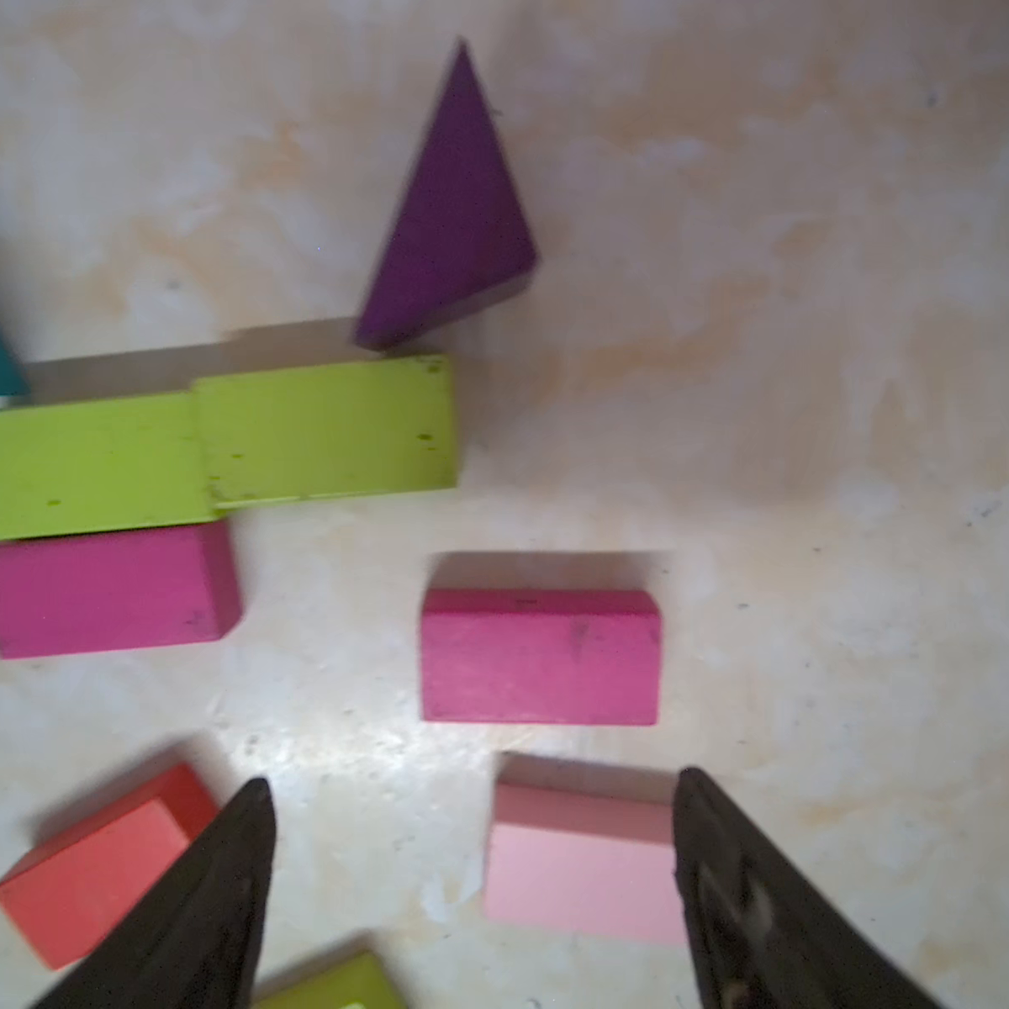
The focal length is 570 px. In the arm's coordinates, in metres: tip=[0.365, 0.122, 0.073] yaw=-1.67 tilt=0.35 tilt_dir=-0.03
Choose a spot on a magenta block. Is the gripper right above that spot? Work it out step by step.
Magenta block: at (525, 657)
Going straight down, the gripper lands at: (472, 691)
Error right in the picture ≈ 0.013 m
Error up in the picture ≈ 0.008 m
Picture right, in the arm's axes = (cos(yaw), sin(yaw)) = (cos(-1.67), sin(-1.67)) = (-0.099, -0.995)
Picture up, in the arm's axes = (-sin(yaw), cos(yaw)) = (0.995, -0.099)
Move = error right × picture right + error up × picture up = 0.013 × (-0.099, -0.995) + 0.008 × (0.995, -0.099) = (0.007, -0.014) m
Target = tip + move = (0.365, 0.122) + (0.007, -0.014) = (0.372, 0.108) m
Distance to move = √(0.007² + (-0.014)²) = 0.016 m
Lined up (within 0.02 m)? 0.016 < 0.02, so yes
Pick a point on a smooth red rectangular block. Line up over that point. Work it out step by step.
Smooth red rectangular block: at (71, 888)
Going straight down, the gripper lands at: (472, 691)
Error right in the picture ≈ -0.111 m
Error up in the picture ≈ -0.059 m
Picture right, in the arm's axes = (cos(yaw), sin(yaw)) = (cos(-1.67), sin(-1.67)) = (-0.099, -0.995)
Picture up, in the arm's axes = (-sin(yaw), cos(yaw)) = (0.995, -0.099)
Move = error right × picture right + error up × picture up = -0.111 × (-0.099, -0.995) + (-0.059) × (0.995, -0.099) = (-0.048, 0.116) m
Target = tip + move = (0.365, 0.122) + (-0.048, 0.116) = (0.317, 0.238) m
Distance to move = √((-0.048)² + 0.116²) = 0.126 m
Lined up before the move (within 0.02 m)? 0.126 ≥ 0.02, so no
